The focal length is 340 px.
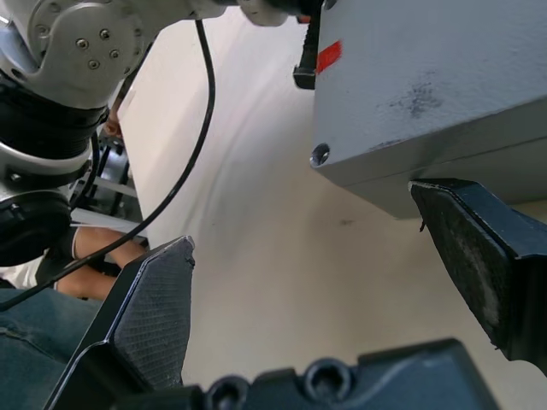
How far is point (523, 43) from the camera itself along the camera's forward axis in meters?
0.071

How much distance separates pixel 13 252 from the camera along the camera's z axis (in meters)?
0.224

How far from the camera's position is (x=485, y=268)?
6.7 centimetres

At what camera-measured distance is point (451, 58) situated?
0.082 metres

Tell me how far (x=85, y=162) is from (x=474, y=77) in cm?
24.2

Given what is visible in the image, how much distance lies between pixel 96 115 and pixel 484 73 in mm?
206

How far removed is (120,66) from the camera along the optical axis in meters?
0.173

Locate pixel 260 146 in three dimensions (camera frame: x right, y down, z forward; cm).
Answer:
(-1.0, -4.0, 24.1)

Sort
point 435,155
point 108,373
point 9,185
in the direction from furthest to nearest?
point 9,185, point 435,155, point 108,373

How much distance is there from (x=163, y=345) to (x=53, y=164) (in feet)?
0.622

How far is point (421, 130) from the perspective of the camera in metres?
0.081

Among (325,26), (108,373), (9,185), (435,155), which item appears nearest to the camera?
(108,373)

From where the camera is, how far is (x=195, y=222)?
0.269m

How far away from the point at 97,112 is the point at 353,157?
6.94 inches

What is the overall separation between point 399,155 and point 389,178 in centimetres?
1.3

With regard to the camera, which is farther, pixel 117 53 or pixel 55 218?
pixel 55 218

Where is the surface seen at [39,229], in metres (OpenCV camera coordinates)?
(-0.161, 0.018, 0.226)

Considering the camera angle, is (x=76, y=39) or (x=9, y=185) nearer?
(x=76, y=39)

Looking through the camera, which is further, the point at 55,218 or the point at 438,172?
the point at 55,218

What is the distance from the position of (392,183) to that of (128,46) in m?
0.146

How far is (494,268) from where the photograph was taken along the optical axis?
64 millimetres

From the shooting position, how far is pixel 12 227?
0.691 ft

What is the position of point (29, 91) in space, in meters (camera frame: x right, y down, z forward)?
(-0.130, -0.059, 0.175)
